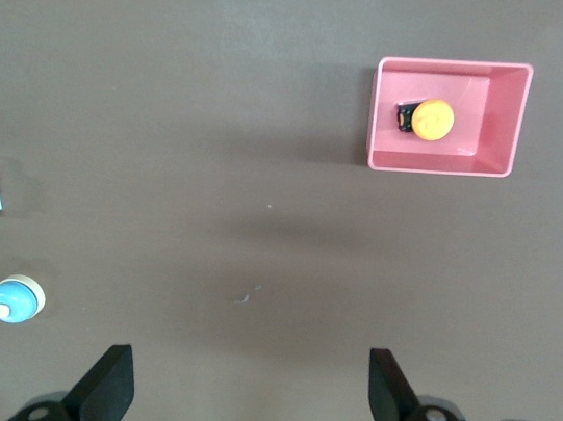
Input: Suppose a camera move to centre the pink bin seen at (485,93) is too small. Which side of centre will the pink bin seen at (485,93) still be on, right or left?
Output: Right
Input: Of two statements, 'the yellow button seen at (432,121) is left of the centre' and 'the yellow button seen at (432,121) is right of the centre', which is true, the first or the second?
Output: The second
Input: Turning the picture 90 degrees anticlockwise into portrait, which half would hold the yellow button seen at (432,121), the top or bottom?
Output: Top
